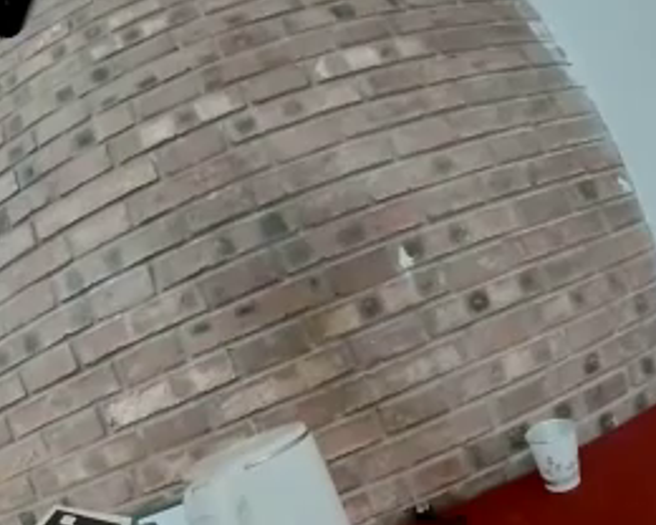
Q: Can you estimate how far the point at pixel x=268, y=495 is from the small paper cup at pixel x=558, y=455, in millimetres?
A: 421 mm
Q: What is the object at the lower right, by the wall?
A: a small white patterned cup
Q: whats closer to the camera the point at x=591, y=266 or the small paper cup at pixel x=558, y=455
A: the small paper cup at pixel x=558, y=455
Q: Tell me the distance between the camera and the point at pixel x=268, y=495. Report lengths in millimetres.
A: 252 mm
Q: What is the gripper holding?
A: No gripper is clearly visible, and nothing is seen being held.
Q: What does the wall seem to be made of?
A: The wall seems to be made of brick.
